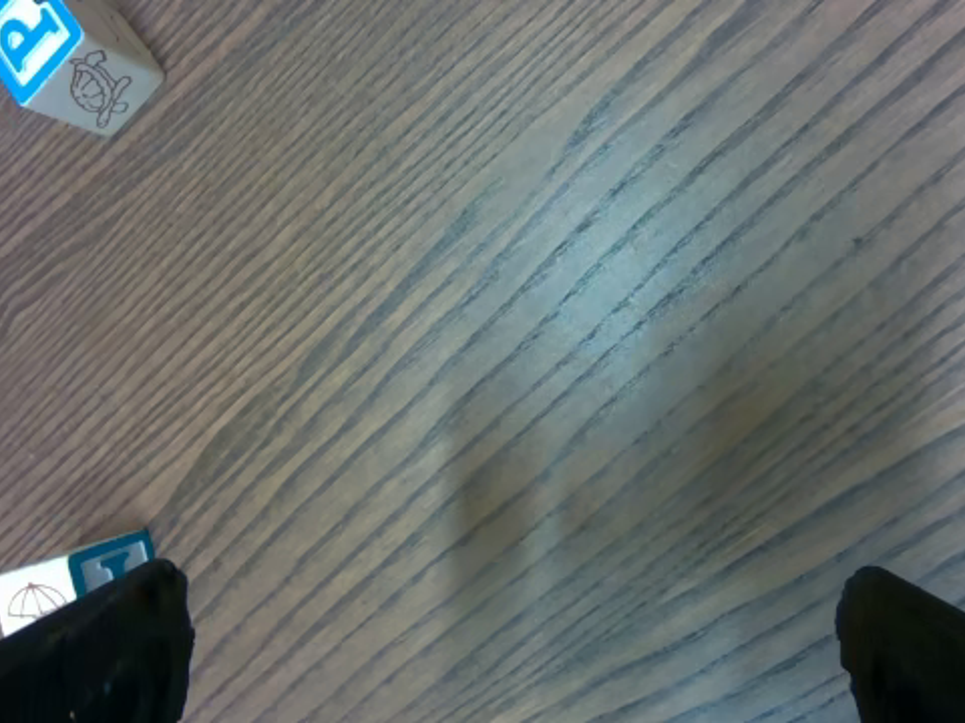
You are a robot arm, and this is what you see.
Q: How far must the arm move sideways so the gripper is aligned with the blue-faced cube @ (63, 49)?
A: left 5.4 in
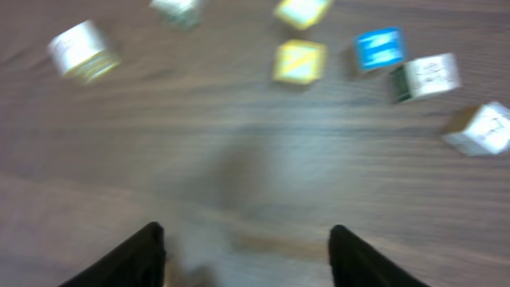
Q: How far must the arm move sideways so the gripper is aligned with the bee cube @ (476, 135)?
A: right 6.8 in
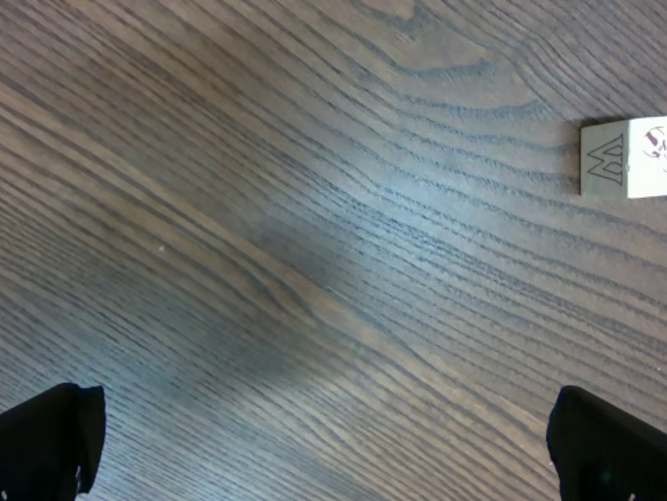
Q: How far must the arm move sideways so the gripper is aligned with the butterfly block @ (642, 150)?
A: right 5.2 in
